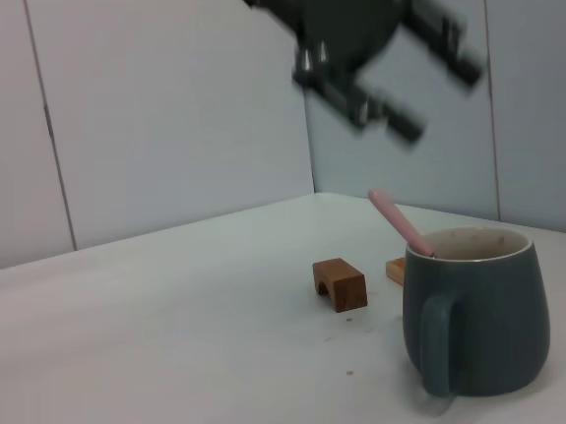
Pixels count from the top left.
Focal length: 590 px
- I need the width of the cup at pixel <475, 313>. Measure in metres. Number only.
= 0.087
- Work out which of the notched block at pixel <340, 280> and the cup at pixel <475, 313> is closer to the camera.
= cup
